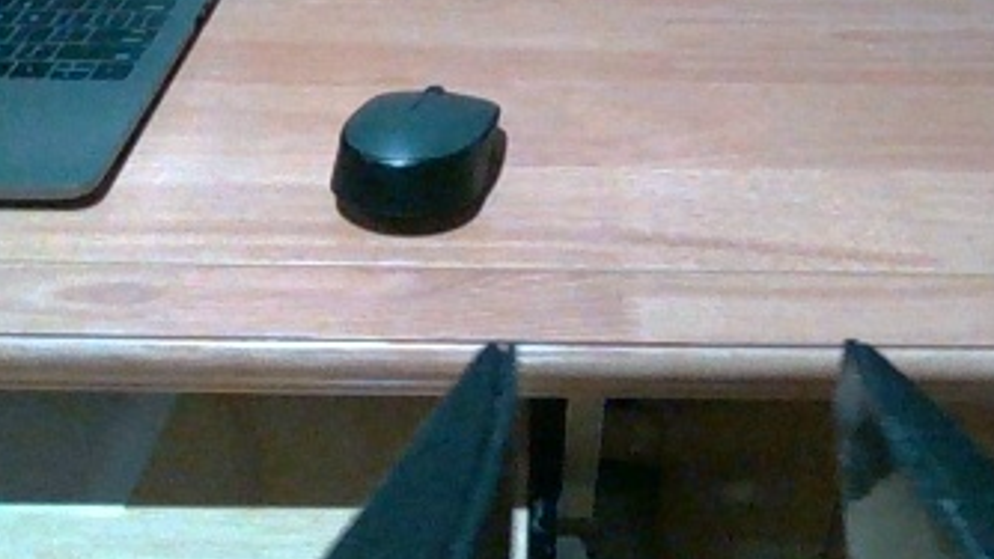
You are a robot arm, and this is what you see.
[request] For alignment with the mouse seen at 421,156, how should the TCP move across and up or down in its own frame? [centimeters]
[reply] Left: 6.0 centimeters and down: 16.8 centimeters
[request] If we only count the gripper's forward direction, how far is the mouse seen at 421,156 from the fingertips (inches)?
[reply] 11.9 inches
